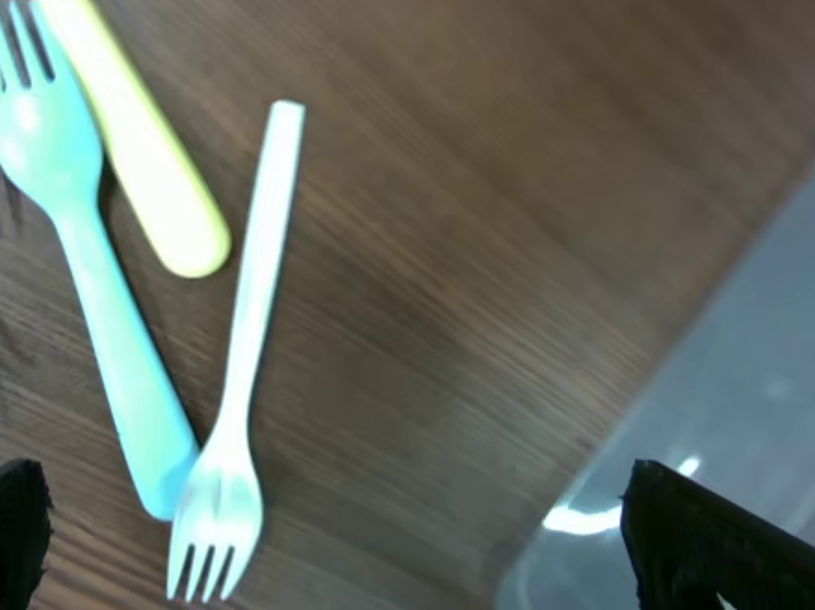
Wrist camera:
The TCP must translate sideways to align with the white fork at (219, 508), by 0.036 m to the left.
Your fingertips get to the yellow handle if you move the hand 0.047 m to the left, 0.013 m up and 0.096 m forward.
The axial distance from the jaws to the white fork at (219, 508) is 0.063 m.
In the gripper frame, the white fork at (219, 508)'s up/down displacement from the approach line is 0.072 m down.
